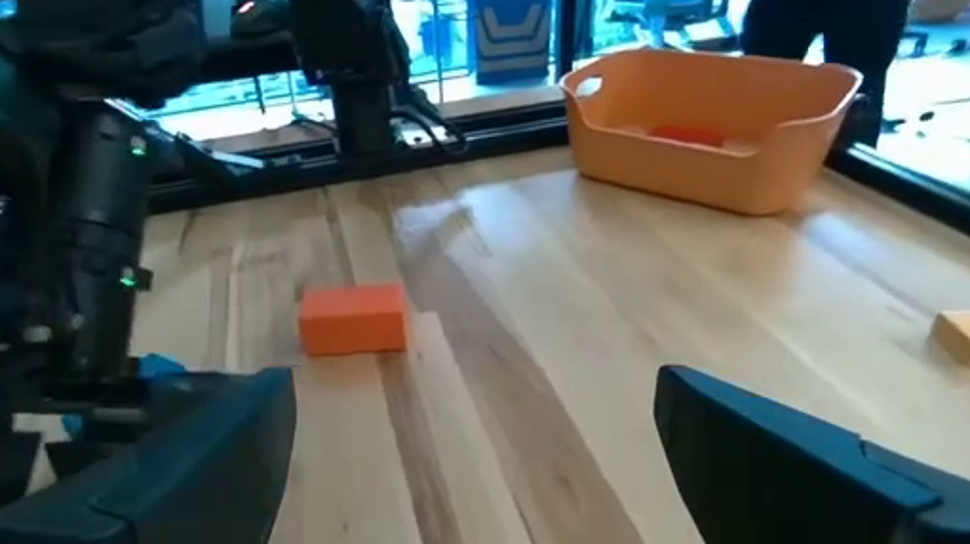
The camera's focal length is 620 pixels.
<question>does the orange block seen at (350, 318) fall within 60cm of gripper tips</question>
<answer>yes</answer>
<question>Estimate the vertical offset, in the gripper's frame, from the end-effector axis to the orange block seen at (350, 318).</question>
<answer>down by 8.6cm</answer>
